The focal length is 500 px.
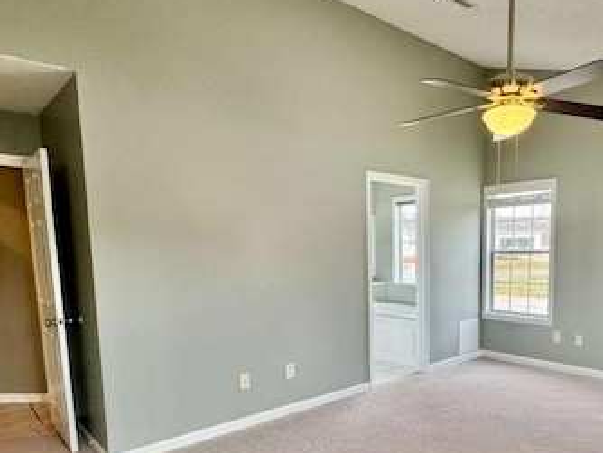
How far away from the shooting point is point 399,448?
3236 millimetres

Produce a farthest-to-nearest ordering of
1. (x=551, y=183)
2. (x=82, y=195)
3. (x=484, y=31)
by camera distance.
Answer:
(x=551, y=183) > (x=484, y=31) > (x=82, y=195)

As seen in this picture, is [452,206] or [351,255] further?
[452,206]

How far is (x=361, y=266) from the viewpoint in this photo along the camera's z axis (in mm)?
4552

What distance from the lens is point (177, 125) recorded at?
3.69 metres

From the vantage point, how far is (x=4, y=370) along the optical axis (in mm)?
5091

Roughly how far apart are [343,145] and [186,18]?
148 cm

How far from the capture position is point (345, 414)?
13.1 ft

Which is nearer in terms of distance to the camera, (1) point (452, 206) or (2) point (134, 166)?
(2) point (134, 166)

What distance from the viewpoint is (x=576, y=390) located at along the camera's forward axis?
4.19m

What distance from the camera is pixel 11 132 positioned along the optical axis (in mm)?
4225

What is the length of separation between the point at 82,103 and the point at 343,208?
6.73 ft

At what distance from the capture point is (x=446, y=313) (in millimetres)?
5329

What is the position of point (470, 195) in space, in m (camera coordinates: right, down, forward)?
(1.96, -0.34, 5.60)

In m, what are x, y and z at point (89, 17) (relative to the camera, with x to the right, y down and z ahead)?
(-1.17, -1.17, 3.41)

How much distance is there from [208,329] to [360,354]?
1.52 meters

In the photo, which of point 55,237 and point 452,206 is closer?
point 55,237

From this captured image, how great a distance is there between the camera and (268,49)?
4.11m

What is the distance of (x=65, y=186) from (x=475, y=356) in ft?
14.6

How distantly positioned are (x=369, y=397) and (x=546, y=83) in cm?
307

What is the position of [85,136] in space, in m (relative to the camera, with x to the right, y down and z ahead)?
(-1.24, -0.49, 3.38)

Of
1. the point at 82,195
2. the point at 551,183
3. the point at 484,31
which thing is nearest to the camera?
the point at 82,195

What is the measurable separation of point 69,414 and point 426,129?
13.0ft
